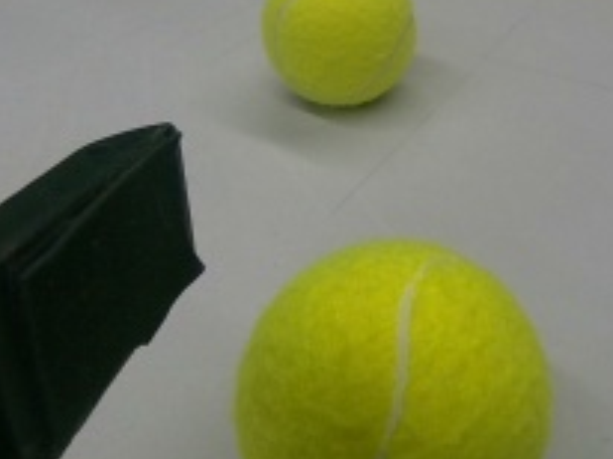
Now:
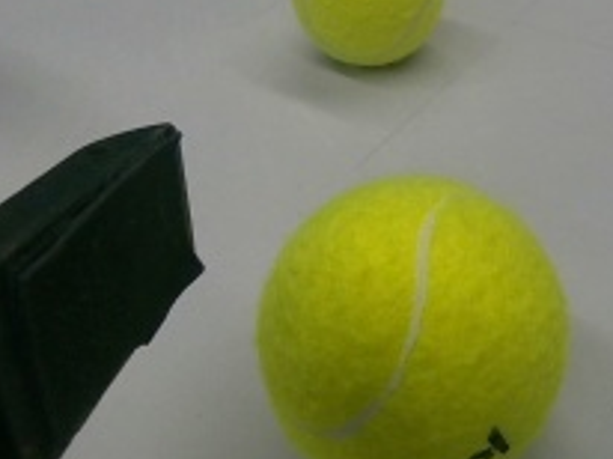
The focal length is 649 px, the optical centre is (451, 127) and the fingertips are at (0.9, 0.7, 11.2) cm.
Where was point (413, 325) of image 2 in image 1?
[396, 405]
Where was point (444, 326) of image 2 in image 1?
[427, 404]
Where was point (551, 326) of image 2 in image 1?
[534, 394]
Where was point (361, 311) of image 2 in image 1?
[342, 392]
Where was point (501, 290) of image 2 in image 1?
[483, 363]
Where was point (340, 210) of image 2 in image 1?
[318, 281]
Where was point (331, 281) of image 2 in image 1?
[311, 360]
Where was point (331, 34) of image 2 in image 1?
[304, 77]
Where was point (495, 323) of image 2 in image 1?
[478, 398]
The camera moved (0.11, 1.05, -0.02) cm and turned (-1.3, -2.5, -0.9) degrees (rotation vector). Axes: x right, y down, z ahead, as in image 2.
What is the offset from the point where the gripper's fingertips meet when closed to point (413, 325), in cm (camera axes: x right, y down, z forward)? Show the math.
Match in image 1: (396, 405)
Lens distortion: small
With the camera's turn undone = (396, 405) rotated by (1.3, 2.5, 0.9) degrees = (421, 386)
Parallax in y = 386 − 325 = 61 px
Pixels from centre = 386 − 127 = 259 px
Depth = (focal length × move down − pixels from centre × move ahead) / parallax = (649 × 1.05 − 259 × (-0.02)) / 61 = (681.45 − (-5.18)) / 61 = 686.63 / 61 = 11.3 cm
Right of the camera = (x − centre x) × depth / focal length = (413 − 451) × 11.3 / 649 = -0.7 cm
Down from the camera = (y − centre y) × depth / focal length = (325 − 127) × 11.3 / 649 = 3.4 cm
From the fingertips = (right, down, depth) − fingertips = (-0.7, 3.4, 11.3) − (0.9, 0.7, 11.2) = (-1.6, 2.7, 0.1) cm
Would the fingertips close on that exact spot? no
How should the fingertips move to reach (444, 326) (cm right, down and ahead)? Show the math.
Match in image 1: (427, 404)
Lens distortion: small
With the camera's turn undone = (427, 404) rotated by (1.3, 2.5, 0.9) degrees = (451, 386)
Parallax in y = 386 − 326 = 60 px
Pixels from centre = 386 − 127 = 259 px
Depth = (focal length × move down − pixels from centre × move ahead) / parallax = (649 × 1.05 − 259 × (-0.02)) / 60 = (681.45 − (-5.18)) / 60 = 686.63 / 60 = 11.4 cm
Right of the camera = (x − centre x) × depth / focal length = (444 − 451) × 11.4 / 649 = -0.1 cm
Down from the camera = (y − centre y) × depth / focal length = (326 − 127) × 11.4 / 649 = 3.5 cm
From the fingertips = (right, down, depth) − fingertips = (-0.1, 3.5, 11.4) − (0.9, 0.7, 11.2) = (-1.0, 2.8, 0.2) cm
Would the fingertips close on that exact spot? no
